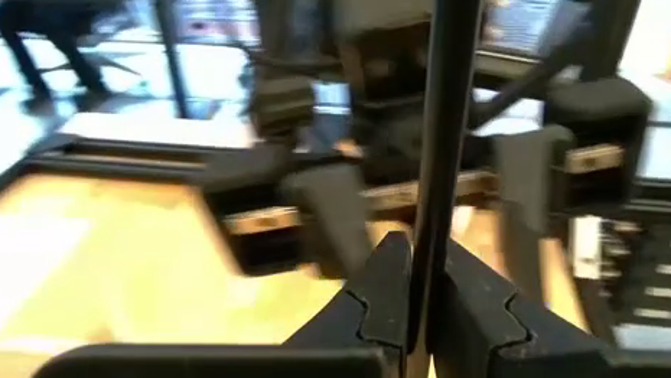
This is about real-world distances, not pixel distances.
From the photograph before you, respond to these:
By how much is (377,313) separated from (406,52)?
13.3cm

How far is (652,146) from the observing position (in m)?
2.334

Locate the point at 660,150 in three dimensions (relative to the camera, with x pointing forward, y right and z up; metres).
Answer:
(2.301, 1.698, 0.198)

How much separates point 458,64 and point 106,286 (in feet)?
1.777

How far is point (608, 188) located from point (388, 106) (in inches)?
4.19

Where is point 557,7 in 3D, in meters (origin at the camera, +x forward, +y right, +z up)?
(1.034, 0.519, 0.422)

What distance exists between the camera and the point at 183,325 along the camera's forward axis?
476 millimetres

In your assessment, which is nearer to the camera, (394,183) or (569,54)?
(394,183)

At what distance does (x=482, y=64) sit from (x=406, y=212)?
68.2 cm

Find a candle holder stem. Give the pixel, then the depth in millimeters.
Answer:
(449, 94), 65 millimeters

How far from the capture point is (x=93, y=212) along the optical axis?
0.622m

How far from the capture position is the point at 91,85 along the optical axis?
2.865 metres

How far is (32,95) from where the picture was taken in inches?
115.89

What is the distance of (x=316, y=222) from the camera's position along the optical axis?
0.629 ft

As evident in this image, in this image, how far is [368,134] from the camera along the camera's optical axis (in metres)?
0.207

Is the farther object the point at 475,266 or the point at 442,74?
the point at 475,266

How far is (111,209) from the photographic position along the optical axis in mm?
626

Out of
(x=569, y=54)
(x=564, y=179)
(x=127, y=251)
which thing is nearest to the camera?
(x=564, y=179)
